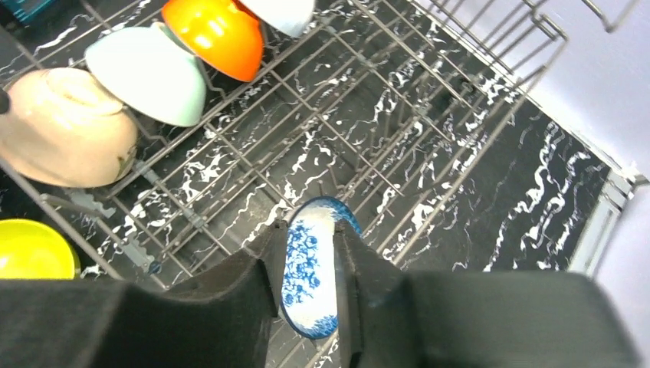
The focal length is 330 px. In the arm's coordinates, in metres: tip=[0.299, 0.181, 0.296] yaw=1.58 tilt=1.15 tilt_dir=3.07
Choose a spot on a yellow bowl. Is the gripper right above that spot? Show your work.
Yellow bowl: pixel (37, 253)
Spot straight below the gripper: (277, 261)
Gap right in the image ≈ -0.258 m
Gap up in the image ≈ 0.004 m
Image right, in the arm's axes = (cos(yaw), sin(yaw)) = (cos(1.58), sin(1.58)) = (-0.009, 1.000)
Image up, in the arm's axes = (-sin(yaw), cos(yaw)) = (-1.000, -0.009)
Move = gap right * image right + gap up * image up = -0.258 * (-0.009, 1.000) + 0.004 * (-1.000, -0.009) = (-0.002, -0.258) m
Target = tip + move = (0.299, 0.181) + (-0.002, -0.258) = (0.297, -0.077) m
Distance to move = sqrt((-0.002)^2 + (-0.258)^2) = 0.258 m
Lined up (within 0.02 m)? 0.258 >= 0.02, so no
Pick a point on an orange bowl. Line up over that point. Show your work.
Orange bowl: pixel (213, 24)
Spot straight below the gripper: (277, 261)
Gap right in the image ≈ -0.079 m
Gap up in the image ≈ 0.226 m
Image right, in the arm's axes = (cos(yaw), sin(yaw)) = (cos(1.58), sin(1.58)) = (-0.009, 1.000)
Image up, in the arm's axes = (-sin(yaw), cos(yaw)) = (-1.000, -0.009)
Move = gap right * image right + gap up * image up = -0.079 * (-0.009, 1.000) + 0.226 * (-1.000, -0.009) = (-0.225, -0.081) m
Target = tip + move = (0.299, 0.181) + (-0.225, -0.081) = (0.074, 0.100) m
Distance to move = sqrt((-0.225)^2 + (-0.081)^2) = 0.239 m
Lined up before the move (within 0.02 m)? 0.239 >= 0.02, so no
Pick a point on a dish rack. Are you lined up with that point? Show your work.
Dish rack: pixel (389, 128)
Spot straight below the gripper: (277, 261)
Gap right in the image ≈ 0.157 m
Gap up in the image ≈ 0.191 m
Image right, in the arm's axes = (cos(yaw), sin(yaw)) = (cos(1.58), sin(1.58)) = (-0.009, 1.000)
Image up, in the arm's axes = (-sin(yaw), cos(yaw)) = (-1.000, -0.009)
Move = gap right * image right + gap up * image up = 0.157 * (-0.009, 1.000) + 0.191 * (-1.000, -0.009) = (-0.192, 0.155) m
Target = tip + move = (0.299, 0.181) + (-0.192, 0.155) = (0.107, 0.336) m
Distance to move = sqrt((-0.192)^2 + 0.155^2) = 0.247 m
Lined up (within 0.02 m)? 0.247 >= 0.02, so no
